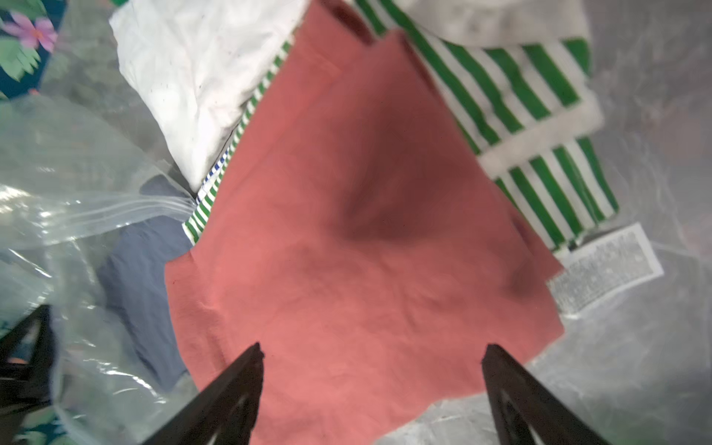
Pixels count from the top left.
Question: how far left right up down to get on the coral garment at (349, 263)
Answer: 8 millimetres left / 7 millimetres up

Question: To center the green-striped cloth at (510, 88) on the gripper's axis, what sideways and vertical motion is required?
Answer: 59 millimetres right / 86 millimetres up

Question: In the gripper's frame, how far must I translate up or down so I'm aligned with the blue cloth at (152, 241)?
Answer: 59 millimetres down

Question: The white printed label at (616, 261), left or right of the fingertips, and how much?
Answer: 149 millimetres right

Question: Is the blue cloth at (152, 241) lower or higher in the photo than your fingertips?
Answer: higher

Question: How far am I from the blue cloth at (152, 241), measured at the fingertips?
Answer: 302 millimetres

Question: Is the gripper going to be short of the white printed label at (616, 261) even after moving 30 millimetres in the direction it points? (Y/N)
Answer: Y

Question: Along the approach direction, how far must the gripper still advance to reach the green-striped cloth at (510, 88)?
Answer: 52 millimetres

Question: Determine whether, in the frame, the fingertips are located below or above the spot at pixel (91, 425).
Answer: above

